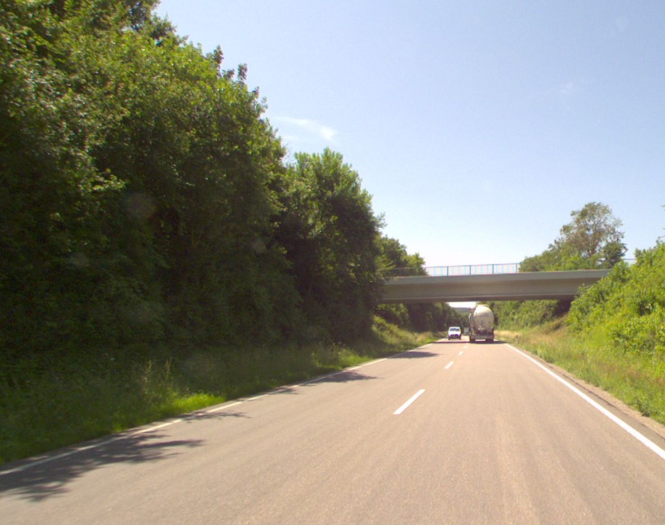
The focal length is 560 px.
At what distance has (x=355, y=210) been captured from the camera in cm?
3444

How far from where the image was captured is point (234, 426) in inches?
386

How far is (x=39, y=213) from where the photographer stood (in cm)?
1541

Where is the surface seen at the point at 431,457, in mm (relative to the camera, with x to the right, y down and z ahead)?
(1174, 2279, 6444)

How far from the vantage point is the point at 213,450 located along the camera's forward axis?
25.7ft

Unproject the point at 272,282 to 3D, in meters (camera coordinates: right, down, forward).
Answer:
(-2.52, 1.06, 29.02)

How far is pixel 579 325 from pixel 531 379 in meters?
29.6

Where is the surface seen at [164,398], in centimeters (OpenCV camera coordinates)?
(-340, 295, 1328)

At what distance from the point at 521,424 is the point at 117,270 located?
12.4 meters

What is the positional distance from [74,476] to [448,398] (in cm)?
721

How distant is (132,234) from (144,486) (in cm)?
1355

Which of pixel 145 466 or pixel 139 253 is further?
pixel 139 253

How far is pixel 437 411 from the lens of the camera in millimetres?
10101

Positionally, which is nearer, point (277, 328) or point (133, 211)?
point (133, 211)

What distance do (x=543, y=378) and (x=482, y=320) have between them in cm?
3894

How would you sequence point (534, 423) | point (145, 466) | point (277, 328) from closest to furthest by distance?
point (145, 466) < point (534, 423) < point (277, 328)

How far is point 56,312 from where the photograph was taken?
1584cm

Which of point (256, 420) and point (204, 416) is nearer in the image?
point (256, 420)

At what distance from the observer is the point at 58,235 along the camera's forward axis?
1540 centimetres

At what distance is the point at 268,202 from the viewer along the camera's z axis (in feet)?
82.5

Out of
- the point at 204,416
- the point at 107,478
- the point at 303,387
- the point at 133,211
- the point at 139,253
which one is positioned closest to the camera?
the point at 107,478

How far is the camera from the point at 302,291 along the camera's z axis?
37.8m

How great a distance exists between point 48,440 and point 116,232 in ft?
34.1
